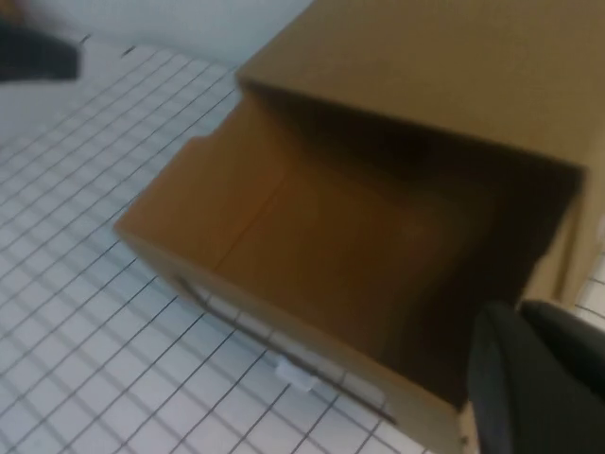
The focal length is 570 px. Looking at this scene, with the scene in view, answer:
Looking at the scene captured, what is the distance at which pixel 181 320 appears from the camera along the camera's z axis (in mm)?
680

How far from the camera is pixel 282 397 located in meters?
0.59

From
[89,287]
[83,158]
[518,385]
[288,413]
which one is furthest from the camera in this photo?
[83,158]

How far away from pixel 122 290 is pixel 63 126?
44.9 cm

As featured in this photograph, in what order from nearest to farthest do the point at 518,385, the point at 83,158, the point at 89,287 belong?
the point at 518,385, the point at 89,287, the point at 83,158

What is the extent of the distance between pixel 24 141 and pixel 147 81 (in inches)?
9.64

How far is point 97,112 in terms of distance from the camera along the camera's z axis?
1045 mm

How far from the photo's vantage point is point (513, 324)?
95mm

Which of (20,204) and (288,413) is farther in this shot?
(20,204)

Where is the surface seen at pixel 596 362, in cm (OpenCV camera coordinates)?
(4.3, 1.8, 8.2)

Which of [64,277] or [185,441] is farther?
[64,277]

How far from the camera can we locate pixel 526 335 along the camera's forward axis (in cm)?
9.0

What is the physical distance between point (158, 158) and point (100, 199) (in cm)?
11.1

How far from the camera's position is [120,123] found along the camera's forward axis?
3.298 ft

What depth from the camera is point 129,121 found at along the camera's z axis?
100.2 cm

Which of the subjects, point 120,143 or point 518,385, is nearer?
point 518,385

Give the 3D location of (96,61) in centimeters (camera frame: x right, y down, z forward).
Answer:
(-40.5, -35.3, 117.9)

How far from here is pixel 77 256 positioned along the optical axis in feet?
2.59

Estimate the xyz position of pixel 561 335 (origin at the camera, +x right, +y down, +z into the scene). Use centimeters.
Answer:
(4.2, 1.6, 9.2)

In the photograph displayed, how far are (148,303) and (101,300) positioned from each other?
67mm

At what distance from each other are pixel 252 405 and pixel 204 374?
0.229 ft

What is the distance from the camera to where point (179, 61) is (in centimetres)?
111.0

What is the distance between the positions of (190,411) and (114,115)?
619 mm
